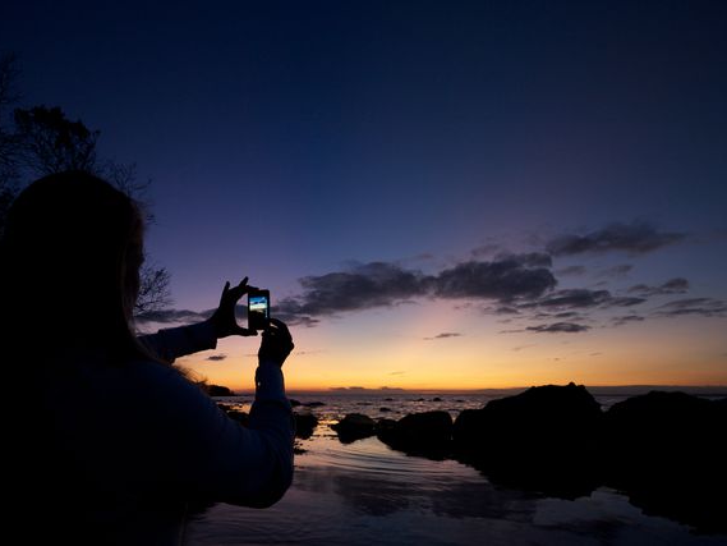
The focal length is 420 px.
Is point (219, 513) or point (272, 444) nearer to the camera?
point (272, 444)

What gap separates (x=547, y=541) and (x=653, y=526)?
7.14ft

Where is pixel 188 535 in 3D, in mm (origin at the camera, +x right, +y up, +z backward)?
(-2497, -3738, -5887)

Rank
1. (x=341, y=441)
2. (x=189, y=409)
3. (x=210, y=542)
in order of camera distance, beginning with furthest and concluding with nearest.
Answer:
(x=341, y=441)
(x=210, y=542)
(x=189, y=409)

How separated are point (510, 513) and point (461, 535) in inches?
67.5

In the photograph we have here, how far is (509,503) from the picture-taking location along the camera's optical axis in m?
8.13

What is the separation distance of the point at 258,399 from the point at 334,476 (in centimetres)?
977

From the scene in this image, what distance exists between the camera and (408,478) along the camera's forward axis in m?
10.3

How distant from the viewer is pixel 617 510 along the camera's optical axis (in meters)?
7.71

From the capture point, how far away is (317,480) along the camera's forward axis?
31.9 feet

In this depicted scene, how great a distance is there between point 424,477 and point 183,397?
35.1ft

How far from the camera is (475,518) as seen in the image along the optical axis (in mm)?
7089

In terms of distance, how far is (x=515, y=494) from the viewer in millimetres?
8846

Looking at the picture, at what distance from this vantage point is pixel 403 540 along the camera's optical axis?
19.4ft

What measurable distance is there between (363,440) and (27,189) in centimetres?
1874

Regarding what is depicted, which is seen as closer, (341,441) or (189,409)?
(189,409)

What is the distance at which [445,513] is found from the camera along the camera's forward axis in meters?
7.36

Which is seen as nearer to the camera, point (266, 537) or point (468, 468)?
point (266, 537)

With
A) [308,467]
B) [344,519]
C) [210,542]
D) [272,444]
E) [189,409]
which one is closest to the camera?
[189,409]

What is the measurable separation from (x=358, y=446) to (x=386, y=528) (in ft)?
33.1

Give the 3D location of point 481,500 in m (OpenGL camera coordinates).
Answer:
(2.31, -4.50, -8.29)

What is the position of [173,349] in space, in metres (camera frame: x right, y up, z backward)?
(-1.13, -0.46, -2.45)

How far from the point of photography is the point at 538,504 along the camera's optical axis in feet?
26.3
